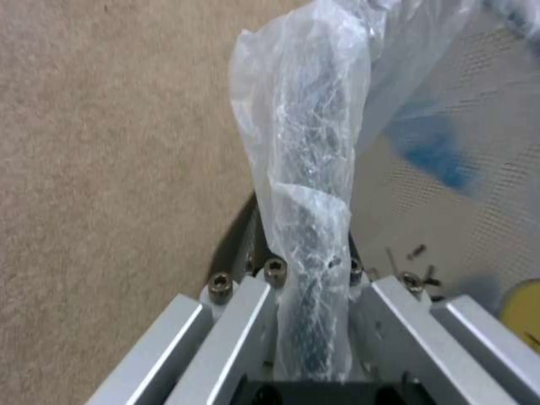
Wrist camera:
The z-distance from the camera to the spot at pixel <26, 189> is 0.309 meters.
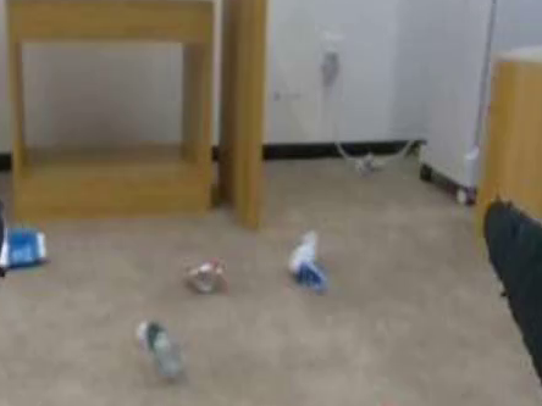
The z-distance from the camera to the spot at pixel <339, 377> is 1.092 meters.
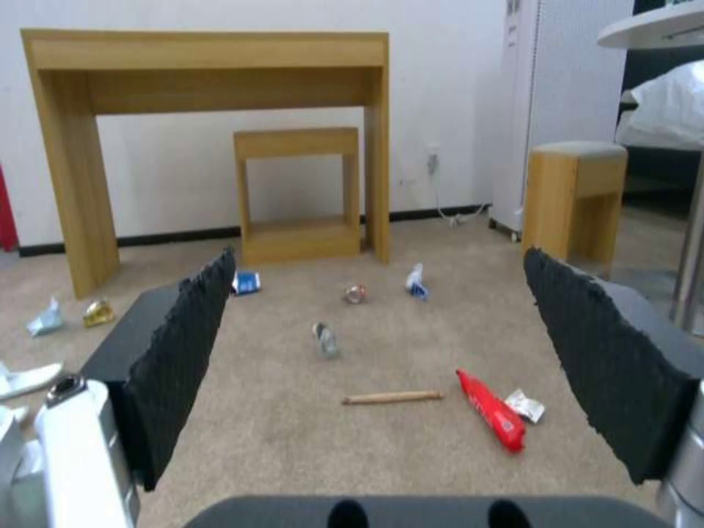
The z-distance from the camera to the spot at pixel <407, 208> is 2.309 meters.
